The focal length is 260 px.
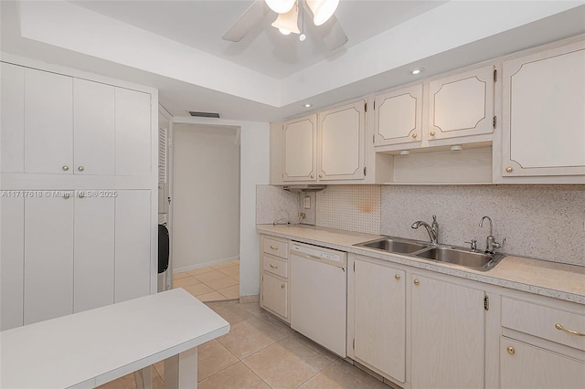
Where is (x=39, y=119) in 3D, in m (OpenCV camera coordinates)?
(-1.71, -0.51, 1.72)

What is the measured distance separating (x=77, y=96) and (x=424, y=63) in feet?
8.08

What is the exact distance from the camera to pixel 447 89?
5.90 ft

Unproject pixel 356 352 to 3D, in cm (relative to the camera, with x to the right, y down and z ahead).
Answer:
(50, 122, 197)

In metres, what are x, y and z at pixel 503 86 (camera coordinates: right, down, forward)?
(1.29, -0.66, 1.56)

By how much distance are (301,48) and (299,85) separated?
0.43 metres

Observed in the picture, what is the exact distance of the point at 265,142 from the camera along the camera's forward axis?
332 cm

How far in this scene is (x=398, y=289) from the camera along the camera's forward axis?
5.75ft

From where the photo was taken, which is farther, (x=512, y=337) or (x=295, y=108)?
(x=295, y=108)

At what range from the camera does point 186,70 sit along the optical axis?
2055 mm

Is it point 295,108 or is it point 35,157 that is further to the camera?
point 295,108

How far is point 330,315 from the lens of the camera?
2154mm

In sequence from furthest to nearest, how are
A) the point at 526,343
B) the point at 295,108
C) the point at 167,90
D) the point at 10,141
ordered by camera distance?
the point at 295,108, the point at 167,90, the point at 10,141, the point at 526,343

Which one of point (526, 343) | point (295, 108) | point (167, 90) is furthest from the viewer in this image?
point (295, 108)

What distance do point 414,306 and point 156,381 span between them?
75.9 inches

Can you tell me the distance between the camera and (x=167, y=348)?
38.2 inches

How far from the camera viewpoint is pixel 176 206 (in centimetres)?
426

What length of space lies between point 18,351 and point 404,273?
1924 mm

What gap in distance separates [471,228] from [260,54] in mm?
2204

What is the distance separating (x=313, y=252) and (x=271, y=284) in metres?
0.77

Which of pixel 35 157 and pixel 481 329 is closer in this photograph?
pixel 481 329

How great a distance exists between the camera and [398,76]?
6.30ft

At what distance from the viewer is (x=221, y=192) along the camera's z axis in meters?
4.72
